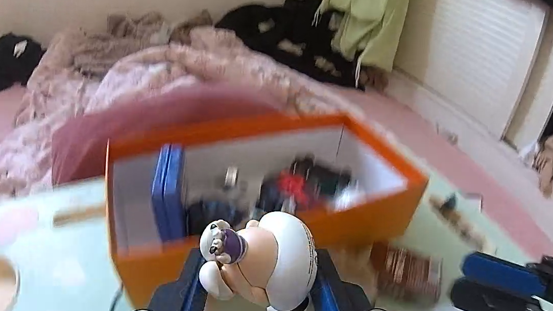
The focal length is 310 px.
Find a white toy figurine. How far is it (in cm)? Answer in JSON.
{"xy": [267, 261], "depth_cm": 9.3}
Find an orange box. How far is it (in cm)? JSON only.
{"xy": [264, 144], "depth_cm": 29.8}
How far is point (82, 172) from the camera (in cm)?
30.4
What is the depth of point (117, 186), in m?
0.249
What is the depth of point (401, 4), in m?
0.890
